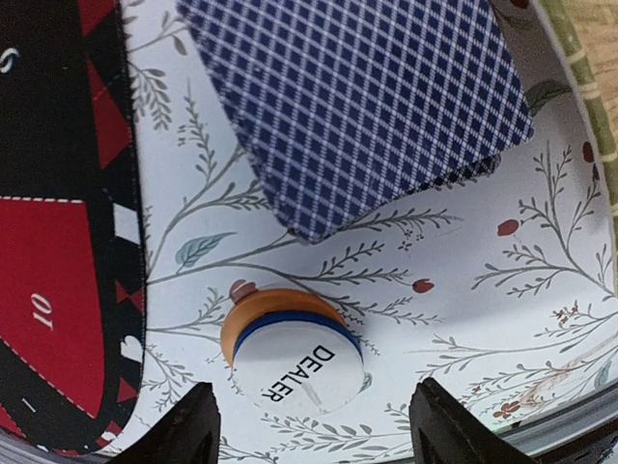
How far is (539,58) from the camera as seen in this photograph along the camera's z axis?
0.08m

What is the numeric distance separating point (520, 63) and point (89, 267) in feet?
0.56

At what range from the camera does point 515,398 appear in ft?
0.42

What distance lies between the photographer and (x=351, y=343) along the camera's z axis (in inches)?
4.02

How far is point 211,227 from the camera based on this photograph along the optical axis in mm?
103

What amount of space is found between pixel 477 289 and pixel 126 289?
0.430 ft

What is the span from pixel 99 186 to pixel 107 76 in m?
0.04

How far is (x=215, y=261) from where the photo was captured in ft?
0.35

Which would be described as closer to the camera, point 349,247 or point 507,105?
point 507,105

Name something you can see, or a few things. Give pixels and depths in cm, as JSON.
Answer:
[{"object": "button discs", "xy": [294, 361], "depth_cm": 10.4}, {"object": "flowered tablecloth", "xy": [463, 290], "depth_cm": 10.8}]

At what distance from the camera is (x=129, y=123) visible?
0.09 m

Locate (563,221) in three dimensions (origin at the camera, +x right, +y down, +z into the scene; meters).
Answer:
(0.095, -0.003, 0.098)

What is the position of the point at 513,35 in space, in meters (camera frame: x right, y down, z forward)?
(0.064, -0.062, 0.078)

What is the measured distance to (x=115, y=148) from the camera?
0.305 ft

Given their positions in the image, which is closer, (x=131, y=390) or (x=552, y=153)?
(x=552, y=153)

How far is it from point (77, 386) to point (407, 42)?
0.682ft

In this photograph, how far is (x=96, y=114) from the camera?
3.51 inches

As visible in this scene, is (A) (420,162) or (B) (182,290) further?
(B) (182,290)
